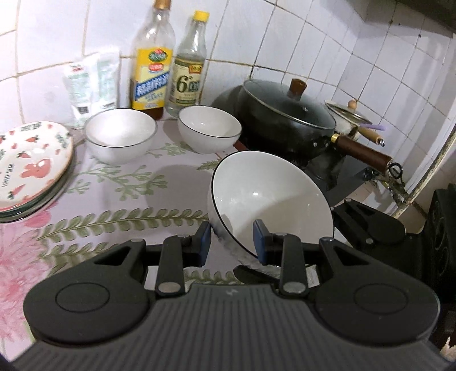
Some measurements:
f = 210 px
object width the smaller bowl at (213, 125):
5 inches.
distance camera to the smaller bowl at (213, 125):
17 inches.
